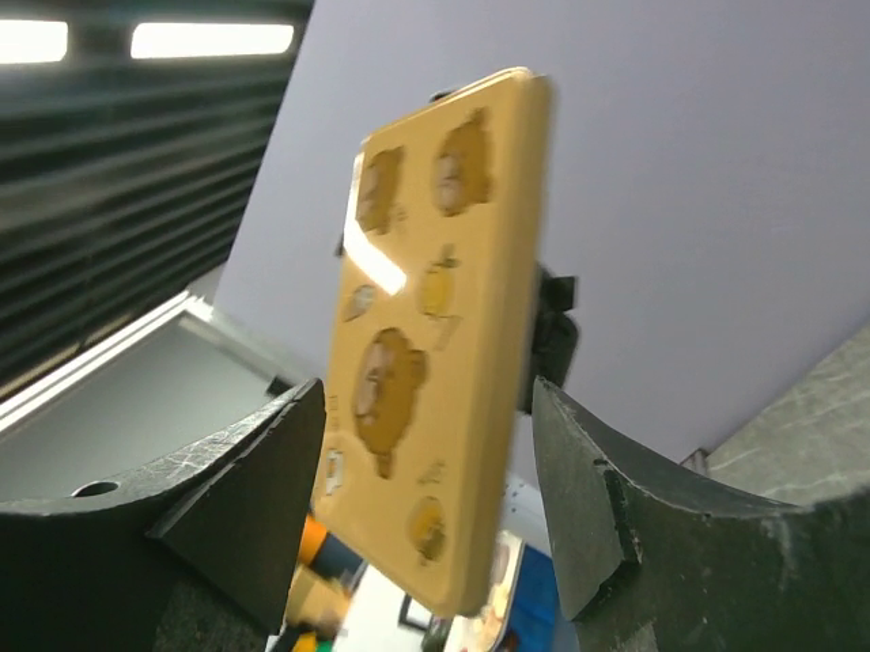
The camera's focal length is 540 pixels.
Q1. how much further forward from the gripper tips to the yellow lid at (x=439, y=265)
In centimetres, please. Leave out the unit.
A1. 6.2

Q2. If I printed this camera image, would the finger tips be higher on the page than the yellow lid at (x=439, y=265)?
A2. no

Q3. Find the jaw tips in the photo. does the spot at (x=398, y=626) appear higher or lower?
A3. lower

